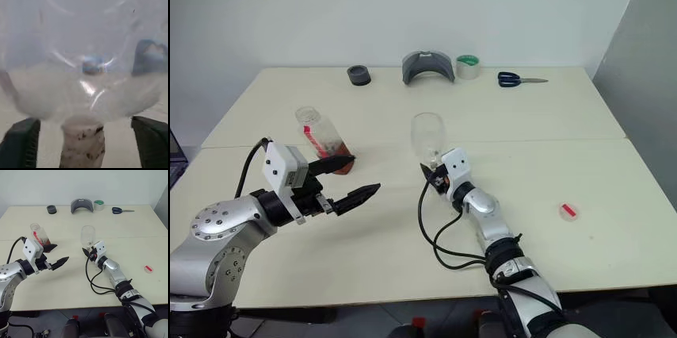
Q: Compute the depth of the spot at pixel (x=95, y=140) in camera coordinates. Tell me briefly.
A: Somewhere near 3.4 in.
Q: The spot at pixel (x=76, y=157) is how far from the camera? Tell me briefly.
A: Around 3.5 in.
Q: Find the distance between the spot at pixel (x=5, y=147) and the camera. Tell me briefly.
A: Estimated at 2.7 in.
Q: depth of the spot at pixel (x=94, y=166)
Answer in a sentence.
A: The spot at pixel (x=94, y=166) sits about 3.6 in away.
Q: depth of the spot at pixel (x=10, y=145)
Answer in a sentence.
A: I'd estimate 2.7 in.
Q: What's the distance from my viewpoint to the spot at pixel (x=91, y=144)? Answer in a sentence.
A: The depth is 3.4 in.
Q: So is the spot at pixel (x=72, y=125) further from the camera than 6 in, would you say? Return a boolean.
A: False
